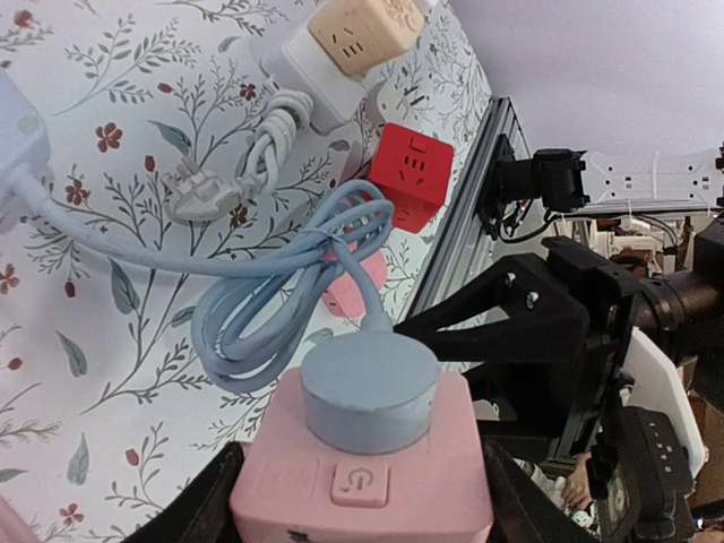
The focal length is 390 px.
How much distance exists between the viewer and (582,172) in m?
0.442

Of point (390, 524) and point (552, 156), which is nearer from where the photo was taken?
point (390, 524)

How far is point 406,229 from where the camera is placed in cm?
32.0

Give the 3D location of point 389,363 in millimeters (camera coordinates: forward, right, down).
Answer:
(95, 8, 25)

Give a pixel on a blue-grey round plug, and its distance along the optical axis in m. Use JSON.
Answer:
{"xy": [371, 390], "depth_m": 0.085}

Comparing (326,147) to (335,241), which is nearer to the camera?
(335,241)

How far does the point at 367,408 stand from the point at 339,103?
0.244 m

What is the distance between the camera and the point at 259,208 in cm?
25.2

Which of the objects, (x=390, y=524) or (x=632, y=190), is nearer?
(x=390, y=524)

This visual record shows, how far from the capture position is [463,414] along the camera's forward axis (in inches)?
3.80

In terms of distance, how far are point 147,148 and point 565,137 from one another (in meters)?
0.749

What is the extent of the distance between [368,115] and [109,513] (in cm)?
36.5

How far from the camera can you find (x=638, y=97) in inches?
21.00

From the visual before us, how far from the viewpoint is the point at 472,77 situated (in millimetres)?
533

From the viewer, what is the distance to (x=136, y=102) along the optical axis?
0.604 ft

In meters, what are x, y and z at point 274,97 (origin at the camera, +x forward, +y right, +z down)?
(0.237, -0.056, -0.112)

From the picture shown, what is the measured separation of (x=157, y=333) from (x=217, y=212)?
0.082 meters

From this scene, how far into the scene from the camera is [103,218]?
6.84 inches
